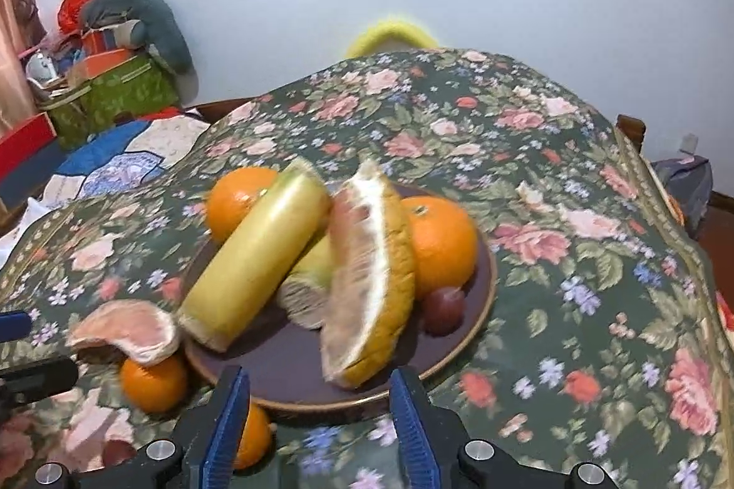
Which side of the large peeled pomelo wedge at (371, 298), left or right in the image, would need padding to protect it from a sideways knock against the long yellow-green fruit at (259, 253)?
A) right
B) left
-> B) left
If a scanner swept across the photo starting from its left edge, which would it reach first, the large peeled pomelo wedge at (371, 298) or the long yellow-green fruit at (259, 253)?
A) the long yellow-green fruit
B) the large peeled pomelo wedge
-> A) the long yellow-green fruit
